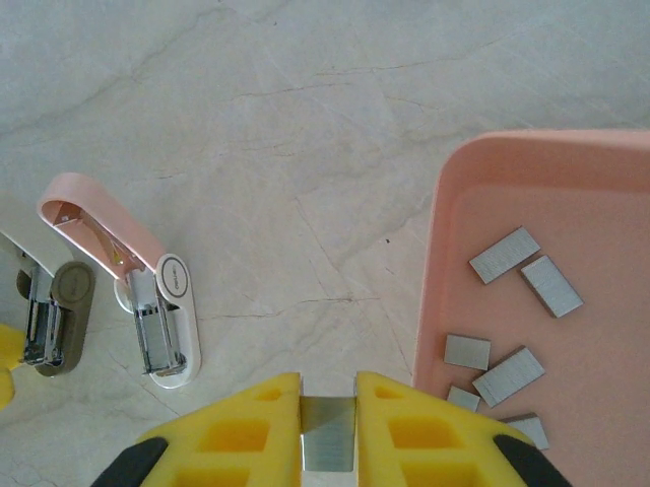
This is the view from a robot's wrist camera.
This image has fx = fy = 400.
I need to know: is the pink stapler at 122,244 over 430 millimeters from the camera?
no
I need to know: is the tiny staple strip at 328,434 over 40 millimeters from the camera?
yes
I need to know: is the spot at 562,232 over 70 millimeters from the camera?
yes
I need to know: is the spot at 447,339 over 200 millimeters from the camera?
no
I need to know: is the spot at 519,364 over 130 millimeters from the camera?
yes
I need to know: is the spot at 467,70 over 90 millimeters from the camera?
yes
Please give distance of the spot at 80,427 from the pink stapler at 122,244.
119 millimeters
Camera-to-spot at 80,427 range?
219 millimeters
